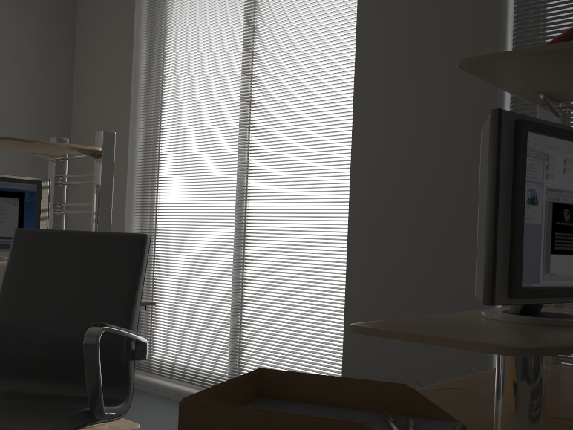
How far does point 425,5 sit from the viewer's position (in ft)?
10.3

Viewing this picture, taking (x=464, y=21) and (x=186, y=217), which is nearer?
(x=464, y=21)

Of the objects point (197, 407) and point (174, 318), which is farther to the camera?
point (174, 318)

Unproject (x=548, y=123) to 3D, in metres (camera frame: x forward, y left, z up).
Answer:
(1.33, -0.53, 0.19)

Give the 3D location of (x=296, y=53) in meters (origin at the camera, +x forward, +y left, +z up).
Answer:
(3.82, -0.06, 0.93)

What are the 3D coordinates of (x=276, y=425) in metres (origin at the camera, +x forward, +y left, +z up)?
(0.73, 0.01, -0.23)

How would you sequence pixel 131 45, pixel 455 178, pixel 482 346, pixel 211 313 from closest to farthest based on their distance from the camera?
pixel 482 346 < pixel 455 178 < pixel 211 313 < pixel 131 45

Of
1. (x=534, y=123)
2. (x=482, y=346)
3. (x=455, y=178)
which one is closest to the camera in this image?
(x=482, y=346)

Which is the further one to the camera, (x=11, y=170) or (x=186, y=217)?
(x=11, y=170)

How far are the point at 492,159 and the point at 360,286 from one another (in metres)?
2.11

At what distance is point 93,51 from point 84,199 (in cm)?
113

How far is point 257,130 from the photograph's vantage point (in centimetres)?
401

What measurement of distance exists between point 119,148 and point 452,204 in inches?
108

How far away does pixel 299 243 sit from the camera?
3.84m

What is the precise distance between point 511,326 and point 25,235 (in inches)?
68.5

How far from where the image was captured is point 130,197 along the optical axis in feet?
15.7

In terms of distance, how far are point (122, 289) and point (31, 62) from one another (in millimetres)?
3458

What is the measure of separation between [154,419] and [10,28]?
10.1 feet

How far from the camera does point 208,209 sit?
4.42 meters

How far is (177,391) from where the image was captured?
13.9 ft

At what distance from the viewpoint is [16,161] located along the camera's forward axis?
5.00 metres

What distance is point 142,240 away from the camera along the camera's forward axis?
2.29 m

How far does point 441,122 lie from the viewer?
303cm
